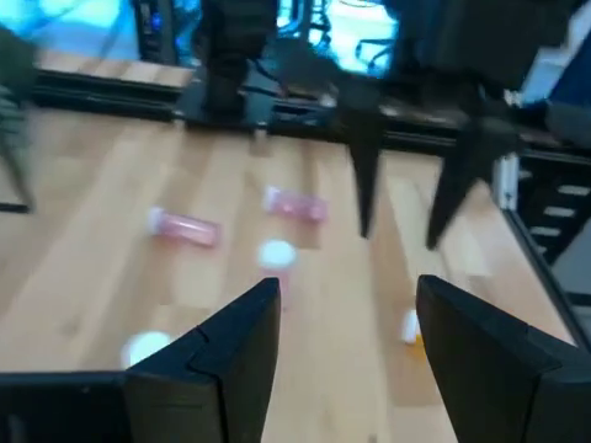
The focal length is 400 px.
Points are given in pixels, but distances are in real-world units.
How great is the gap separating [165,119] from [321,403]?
42.1 centimetres

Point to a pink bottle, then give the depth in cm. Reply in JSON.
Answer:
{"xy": [186, 228], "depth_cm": 37.5}

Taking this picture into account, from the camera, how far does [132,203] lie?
1.364ft

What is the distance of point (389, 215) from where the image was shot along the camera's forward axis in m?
0.452

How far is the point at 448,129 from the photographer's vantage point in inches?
23.44

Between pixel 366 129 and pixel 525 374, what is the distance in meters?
0.177

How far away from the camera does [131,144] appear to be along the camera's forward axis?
1.625 ft

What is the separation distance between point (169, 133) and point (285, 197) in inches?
8.04

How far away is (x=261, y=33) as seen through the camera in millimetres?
478

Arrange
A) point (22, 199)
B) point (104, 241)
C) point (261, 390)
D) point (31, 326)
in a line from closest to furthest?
point (261, 390) → point (31, 326) → point (104, 241) → point (22, 199)

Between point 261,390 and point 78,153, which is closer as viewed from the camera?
point 261,390

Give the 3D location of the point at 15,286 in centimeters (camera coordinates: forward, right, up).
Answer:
(32.5, -22.4, -5.2)

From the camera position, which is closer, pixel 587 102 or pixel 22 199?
pixel 22 199

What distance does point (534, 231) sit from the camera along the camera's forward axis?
0.643 meters

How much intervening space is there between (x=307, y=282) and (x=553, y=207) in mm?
474

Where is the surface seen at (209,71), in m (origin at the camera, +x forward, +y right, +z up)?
(0.509, -0.108, 0.189)

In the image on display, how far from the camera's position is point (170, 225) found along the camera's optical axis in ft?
1.230

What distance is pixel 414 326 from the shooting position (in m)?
0.316
